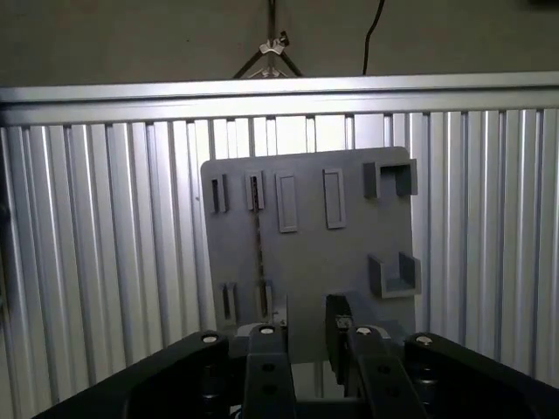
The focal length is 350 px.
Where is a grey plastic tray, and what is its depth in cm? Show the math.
Location: (334, 216)
Endpoints: (307, 154), (322, 358)
Apparent span = √((322 - 307)² + (358 - 154)²) = 205 px
Physical span ≈ 21.1 cm
Distance from the camera = focal length × physical span / apparent span = 350 × 21.1 / 205 = 36.0 cm
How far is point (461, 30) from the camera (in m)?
1.099
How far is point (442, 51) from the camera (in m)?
1.098
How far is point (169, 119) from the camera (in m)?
0.338
